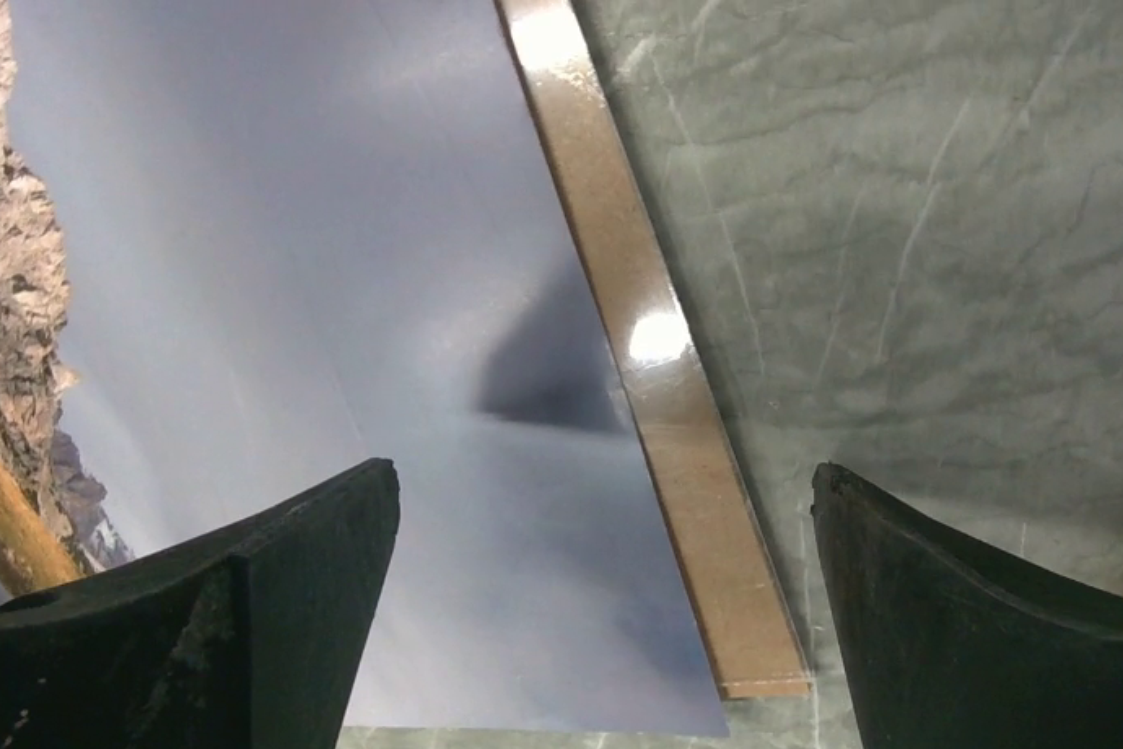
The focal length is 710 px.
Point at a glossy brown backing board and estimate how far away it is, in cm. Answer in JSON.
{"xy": [659, 375], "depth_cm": 15.3}
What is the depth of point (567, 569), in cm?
18.3
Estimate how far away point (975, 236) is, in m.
0.127
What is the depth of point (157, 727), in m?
0.075
